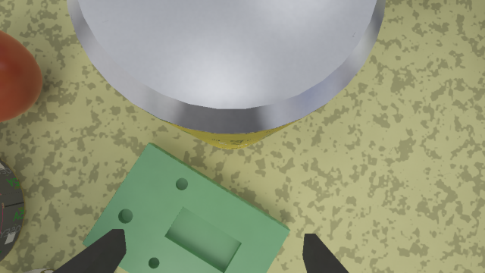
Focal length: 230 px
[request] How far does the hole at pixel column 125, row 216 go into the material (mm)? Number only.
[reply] 5
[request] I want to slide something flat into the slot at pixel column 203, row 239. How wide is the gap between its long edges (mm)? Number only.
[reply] 22
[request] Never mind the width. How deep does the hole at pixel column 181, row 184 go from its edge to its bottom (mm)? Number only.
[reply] 4
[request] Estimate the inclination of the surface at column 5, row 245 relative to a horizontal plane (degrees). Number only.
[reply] 90
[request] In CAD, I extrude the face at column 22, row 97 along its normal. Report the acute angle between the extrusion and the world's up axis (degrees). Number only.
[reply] 88
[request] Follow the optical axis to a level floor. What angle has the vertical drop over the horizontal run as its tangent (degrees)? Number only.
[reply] 85
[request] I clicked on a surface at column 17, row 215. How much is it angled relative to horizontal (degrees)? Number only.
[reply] 90
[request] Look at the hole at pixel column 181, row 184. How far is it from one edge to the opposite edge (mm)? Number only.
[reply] 8
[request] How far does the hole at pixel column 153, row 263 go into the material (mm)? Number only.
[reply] 5
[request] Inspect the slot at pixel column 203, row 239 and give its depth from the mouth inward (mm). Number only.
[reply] 5
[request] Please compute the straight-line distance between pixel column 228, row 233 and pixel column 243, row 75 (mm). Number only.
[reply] 129
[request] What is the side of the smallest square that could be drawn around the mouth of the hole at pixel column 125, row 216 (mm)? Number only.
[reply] 9
